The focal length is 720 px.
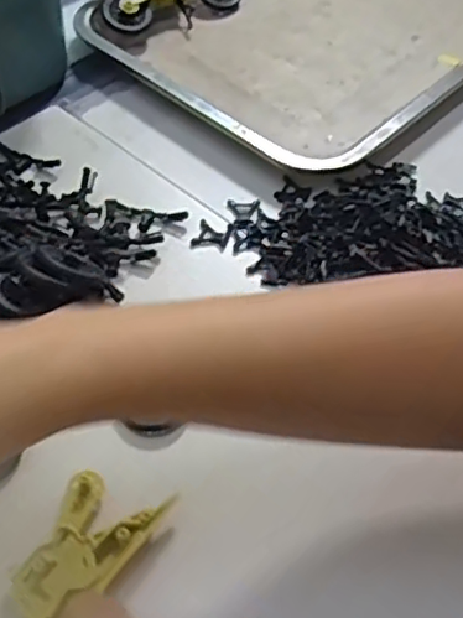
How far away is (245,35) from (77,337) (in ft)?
1.296

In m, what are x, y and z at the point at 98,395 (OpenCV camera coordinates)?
(-0.044, 0.029, 0.241)

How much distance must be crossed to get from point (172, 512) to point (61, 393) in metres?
0.116

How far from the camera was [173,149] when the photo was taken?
0.491 meters

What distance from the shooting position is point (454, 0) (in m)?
0.617

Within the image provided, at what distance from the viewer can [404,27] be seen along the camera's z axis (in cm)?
58.5

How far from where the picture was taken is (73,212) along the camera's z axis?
44.0cm

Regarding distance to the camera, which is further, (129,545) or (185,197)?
(185,197)

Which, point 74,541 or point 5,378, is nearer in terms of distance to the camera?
point 5,378

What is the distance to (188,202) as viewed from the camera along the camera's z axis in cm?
45.4

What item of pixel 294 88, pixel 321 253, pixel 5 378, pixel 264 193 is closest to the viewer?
pixel 5 378

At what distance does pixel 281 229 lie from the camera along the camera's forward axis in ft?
1.434

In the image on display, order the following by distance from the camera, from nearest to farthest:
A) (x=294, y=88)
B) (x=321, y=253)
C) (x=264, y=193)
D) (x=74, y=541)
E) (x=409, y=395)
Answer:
(x=409, y=395) → (x=74, y=541) → (x=321, y=253) → (x=264, y=193) → (x=294, y=88)

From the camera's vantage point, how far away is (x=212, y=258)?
0.430m

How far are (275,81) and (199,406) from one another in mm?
342

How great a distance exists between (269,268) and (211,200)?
68mm

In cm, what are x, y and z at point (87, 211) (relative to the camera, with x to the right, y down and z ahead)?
(-8.9, -6.0, 44.3)

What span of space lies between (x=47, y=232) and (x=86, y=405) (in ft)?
0.684

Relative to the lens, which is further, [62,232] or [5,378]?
[62,232]

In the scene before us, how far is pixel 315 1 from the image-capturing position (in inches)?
23.88

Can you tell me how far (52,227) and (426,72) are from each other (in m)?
0.314

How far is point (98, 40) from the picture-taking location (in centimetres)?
53.0

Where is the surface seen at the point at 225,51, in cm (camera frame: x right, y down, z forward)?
(-0.4, -19.7, 55.1)
